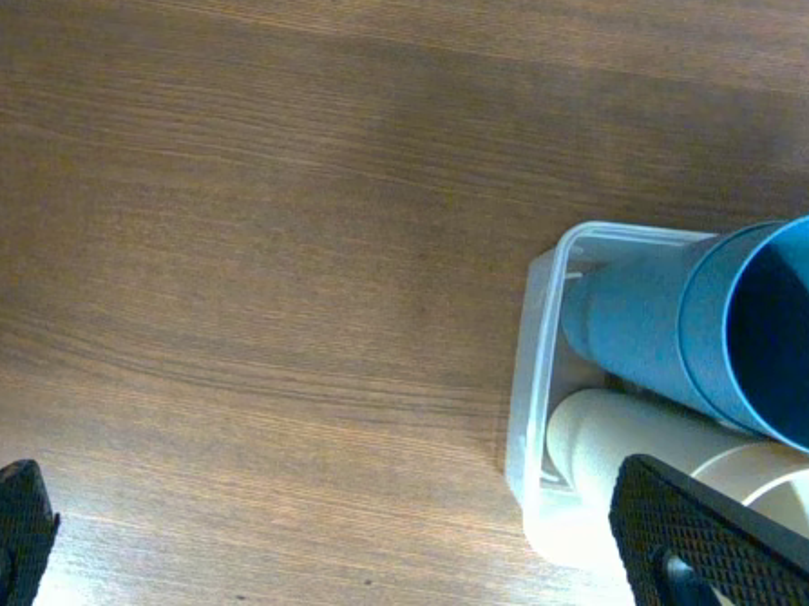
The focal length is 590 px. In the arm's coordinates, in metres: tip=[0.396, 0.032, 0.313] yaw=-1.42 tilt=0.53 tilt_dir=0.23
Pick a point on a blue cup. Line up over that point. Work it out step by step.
Blue cup: pixel (753, 322)
Where the gripper would land: (355, 364)
Error right in the picture ≈ 0.196 m
Error up in the picture ≈ 0.031 m
Picture right, in the arm's axes = (cos(yaw), sin(yaw)) = (cos(-1.42), sin(-1.42)) = (0.150, -0.989)
Picture up, in the arm's axes = (-sin(yaw), cos(yaw)) = (0.989, 0.150)
Move = error right × picture right + error up × picture up = 0.196 × (0.150, -0.989) + 0.031 × (0.989, 0.150) = (0.060, -0.189) m
New position = tip + move = (0.396, 0.032) + (0.060, -0.189) = (0.456, -0.157) m
Distance to move = √(0.060² + (-0.189)²) = 0.198 m
Already lined up (within 0.02 m)? 0.198 ≥ 0.02, so no
